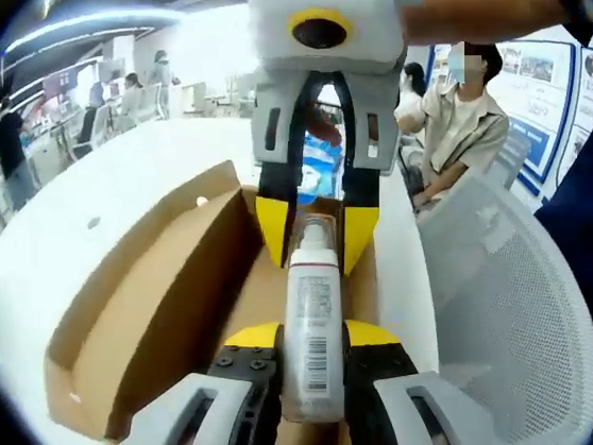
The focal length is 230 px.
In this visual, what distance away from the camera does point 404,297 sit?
257mm

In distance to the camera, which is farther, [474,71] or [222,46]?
[222,46]

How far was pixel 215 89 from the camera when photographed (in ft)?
12.692

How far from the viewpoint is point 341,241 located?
0.136 meters

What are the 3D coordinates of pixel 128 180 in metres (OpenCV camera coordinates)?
(-0.429, -0.107, 0.443)

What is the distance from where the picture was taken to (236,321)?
0.219 metres

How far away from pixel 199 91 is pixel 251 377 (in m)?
5.026

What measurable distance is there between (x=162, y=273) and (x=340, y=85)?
8.12 inches

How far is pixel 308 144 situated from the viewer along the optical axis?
19.94 inches

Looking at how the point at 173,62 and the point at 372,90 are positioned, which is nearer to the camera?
the point at 372,90

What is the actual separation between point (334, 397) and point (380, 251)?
0.918 feet

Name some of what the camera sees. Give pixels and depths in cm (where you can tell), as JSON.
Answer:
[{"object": "open shoe box", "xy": [156, 311], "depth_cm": 13.0}, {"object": "table", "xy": [103, 201]}, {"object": "bottle", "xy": [312, 327], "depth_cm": 9.3}, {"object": "white mesh chair", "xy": [519, 290]}]

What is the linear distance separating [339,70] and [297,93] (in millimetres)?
29

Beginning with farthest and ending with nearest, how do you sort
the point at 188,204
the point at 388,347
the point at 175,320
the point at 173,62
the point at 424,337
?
1. the point at 173,62
2. the point at 188,204
3. the point at 424,337
4. the point at 175,320
5. the point at 388,347

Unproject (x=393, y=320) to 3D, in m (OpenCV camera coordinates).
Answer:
(0.115, 0.118, 0.232)

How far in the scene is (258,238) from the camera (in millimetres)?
306

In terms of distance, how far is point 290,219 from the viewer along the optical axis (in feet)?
0.455

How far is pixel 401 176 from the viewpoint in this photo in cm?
53.9
